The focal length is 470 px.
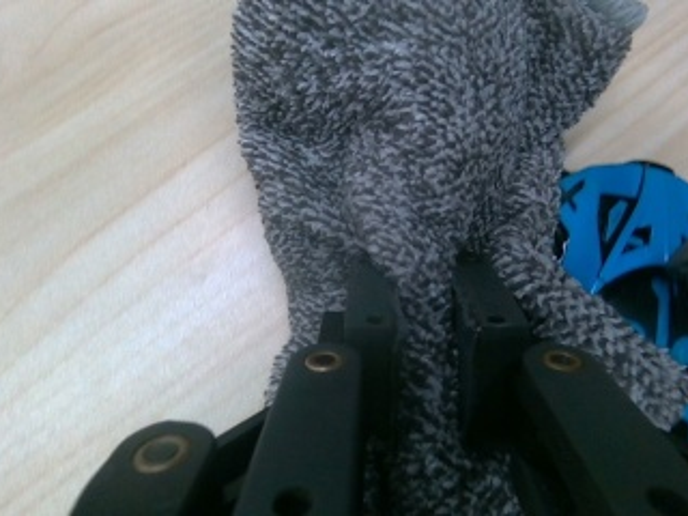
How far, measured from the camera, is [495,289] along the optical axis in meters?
0.07

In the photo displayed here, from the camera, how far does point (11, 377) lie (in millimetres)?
117

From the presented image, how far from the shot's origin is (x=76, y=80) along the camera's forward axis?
0.427 feet

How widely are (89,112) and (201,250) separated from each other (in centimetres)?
4.9

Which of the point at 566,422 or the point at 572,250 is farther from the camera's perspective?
the point at 572,250

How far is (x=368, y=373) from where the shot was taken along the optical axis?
0.224 feet

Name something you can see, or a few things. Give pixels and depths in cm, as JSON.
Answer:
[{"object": "grey cloth", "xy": [422, 140], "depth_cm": 7.7}]

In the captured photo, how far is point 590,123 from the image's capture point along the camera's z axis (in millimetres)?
138

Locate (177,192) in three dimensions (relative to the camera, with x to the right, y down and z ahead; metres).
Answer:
(-0.044, -0.018, 0.127)

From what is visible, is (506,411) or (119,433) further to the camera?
(119,433)

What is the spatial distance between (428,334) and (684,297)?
0.232ft

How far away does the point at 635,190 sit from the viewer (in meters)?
0.11

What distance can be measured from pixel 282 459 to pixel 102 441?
0.286 feet

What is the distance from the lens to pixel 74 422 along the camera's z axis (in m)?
0.12

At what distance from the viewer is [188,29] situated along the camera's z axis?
0.442 feet

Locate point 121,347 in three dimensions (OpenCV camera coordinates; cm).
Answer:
(-5.6, 2.2, 12.0)

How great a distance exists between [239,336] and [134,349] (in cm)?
2.6

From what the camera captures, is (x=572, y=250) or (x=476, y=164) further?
(x=572, y=250)
